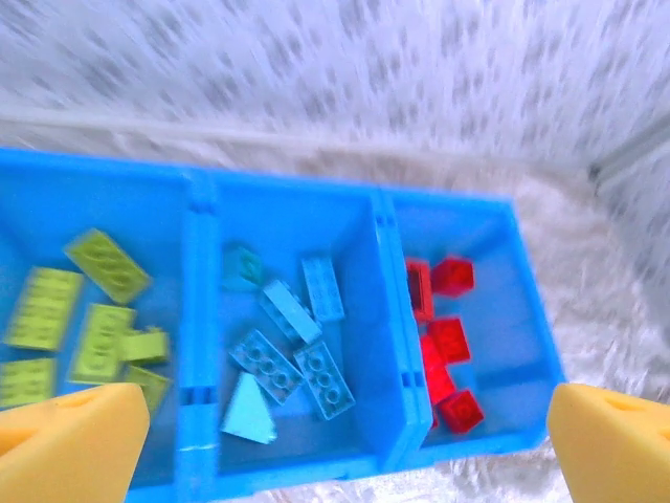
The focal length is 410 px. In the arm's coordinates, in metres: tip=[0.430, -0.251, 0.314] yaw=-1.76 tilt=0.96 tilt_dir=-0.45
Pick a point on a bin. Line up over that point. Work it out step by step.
Bin: pixel (197, 347)
Going straight down, the gripper lands at: (226, 443)
Error right in the image ~ -0.035 m
Error up in the image ~ 0.054 m
Image right, in the arm's axes = (cos(yaw), sin(yaw)) = (cos(-1.76), sin(-1.76)) = (-0.188, -0.982)
Image up, in the arm's axes = (-sin(yaw), cos(yaw)) = (0.982, -0.188)
Move = error right * image right + error up * image up = -0.035 * (-0.188, -0.982) + 0.054 * (0.982, -0.188) = (0.060, 0.024) m
New position = tip + move = (0.430, -0.251) + (0.060, 0.024) = (0.490, -0.227) m
Length of the move = sqrt(0.060**2 + 0.024**2) = 0.065 m
Lined up before moving (within 0.02 m)? 0.065 >= 0.02, so no
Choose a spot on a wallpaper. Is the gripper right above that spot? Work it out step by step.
Wallpaper: pixel (366, 73)
Going straight down, the gripper lands at: (226, 443)
Error right in the image ~ 0.100 m
Error up in the image ~ 0.380 m
Image right, in the arm's axes = (cos(yaw), sin(yaw)) = (cos(-1.76), sin(-1.76)) = (-0.188, -0.982)
Image up, in the arm's axes = (-sin(yaw), cos(yaw)) = (0.982, -0.188)
Move = error right * image right + error up * image up = 0.100 * (-0.188, -0.982) + 0.380 * (0.982, -0.188) = (0.354, -0.170) m
New position = tip + move = (0.430, -0.251) + (0.354, -0.170) = (0.784, -0.421) m
Length of the move = sqrt(0.354**2 + (-0.170)**2) = 0.393 m
Lined up (within 0.02 m)? 0.393 >= 0.02, so no
